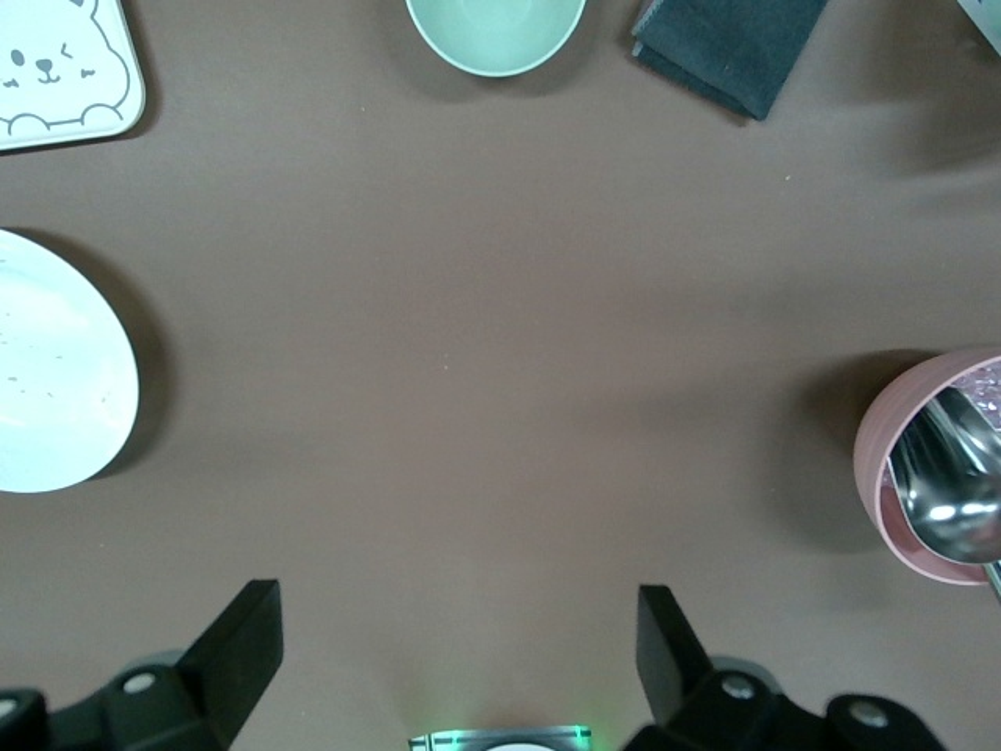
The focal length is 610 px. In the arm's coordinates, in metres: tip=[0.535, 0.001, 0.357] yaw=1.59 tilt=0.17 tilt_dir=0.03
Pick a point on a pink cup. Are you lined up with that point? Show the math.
Pink cup: pixel (901, 399)
Spot straight below the gripper: (485, 327)
Gap right in the image ≈ 0.320 m
Gap up in the image ≈ -0.047 m
Image right, in the arm's axes = (cos(yaw), sin(yaw)) = (cos(1.59), sin(1.59)) = (-0.019, 1.000)
Image up, in the arm's axes = (-sin(yaw), cos(yaw)) = (-1.000, -0.019)
Move = gap right * image right + gap up * image up = 0.320 * (-0.019, 1.000) + (-0.047) * (-1.000, -0.019) = (0.041, 0.321) m
Target = tip + move = (0.535, 0.001) + (0.041, 0.321) = (0.576, 0.322) m
Distance to move = sqrt(0.041^2 + 0.321^2) = 0.324 m
Lined up (within 0.02 m)? 0.324 >= 0.02, so no
